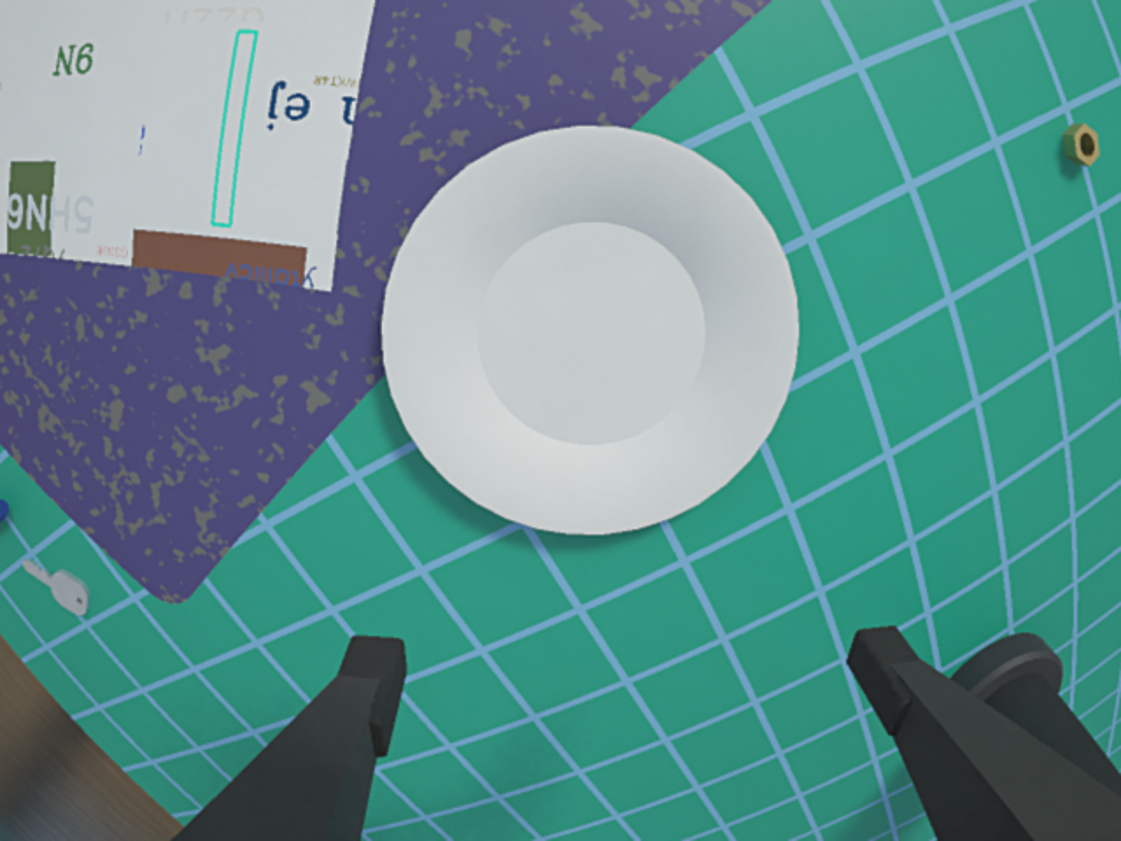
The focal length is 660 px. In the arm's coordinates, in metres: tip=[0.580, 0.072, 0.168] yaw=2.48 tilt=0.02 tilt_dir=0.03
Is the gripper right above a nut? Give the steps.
Nut: at (1086, 142)
Where the gripper would land: (596, 440)
Error right in the picture ≈ 0.215 m
Error up in the picture ≈ 0.139 m
Picture right, in the arm's axes = (cos(yaw), sin(yaw)) = (cos(2.48), sin(2.48)) = (-0.789, 0.614)
Picture up, in the arm's axes = (-sin(yaw), cos(yaw)) = (-0.614, -0.789)
Move = error right · picture right + error up · picture up = 0.215 · (-0.789, 0.614) + 0.139 · (-0.614, -0.789) = (-0.255, 0.022) m
Target = tip + move = (0.580, 0.072) + (-0.255, 0.022) = (0.325, 0.094) m
Length of the move = √((-0.255)² + 0.022²) = 0.256 m
Lined up (within 0.02 m)? 0.256 ≥ 0.02, so no
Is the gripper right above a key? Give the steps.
Key: at (63, 587)
Where the gripper would land: (596, 440)
Error right in the picture ≈ -0.267 m
Error up in the picture ≈ -0.091 m
Picture right, in the arm's axes = (cos(yaw), sin(yaw)) = (cos(2.48), sin(2.48)) = (-0.789, 0.614)
Picture up, in the arm's axes = (-sin(yaw), cos(yaw)) = (-0.614, -0.789)
Move = error right · picture right + error up · picture up = -0.267 · (-0.789, 0.614) + (-0.091) · (-0.614, -0.789) = (0.267, -0.092) m
Target = tip + move = (0.580, 0.072) + (0.267, -0.092) = (0.847, -0.020) m
Length of the move = √(0.267² + (-0.092)²) = 0.282 m
Lined up (within 0.02 m)? 0.282 ≥ 0.02, so no
